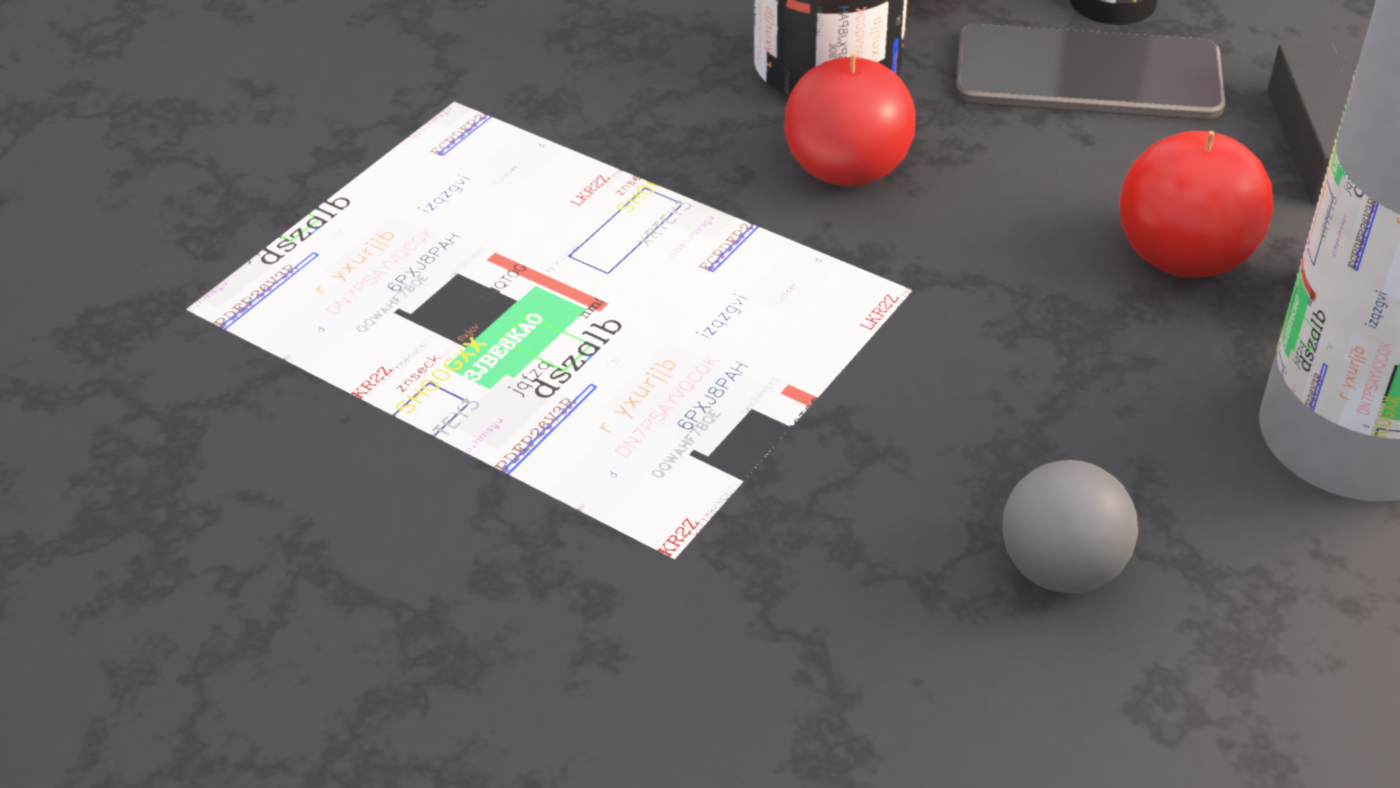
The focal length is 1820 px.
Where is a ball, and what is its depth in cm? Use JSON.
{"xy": [1070, 526], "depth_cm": 73.6}
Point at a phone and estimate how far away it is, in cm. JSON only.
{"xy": [1090, 71], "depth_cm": 103.2}
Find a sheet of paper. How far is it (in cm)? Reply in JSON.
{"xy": [559, 320], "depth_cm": 90.1}
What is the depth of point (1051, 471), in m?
0.75
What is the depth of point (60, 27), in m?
1.09
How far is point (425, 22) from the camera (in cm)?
109.3
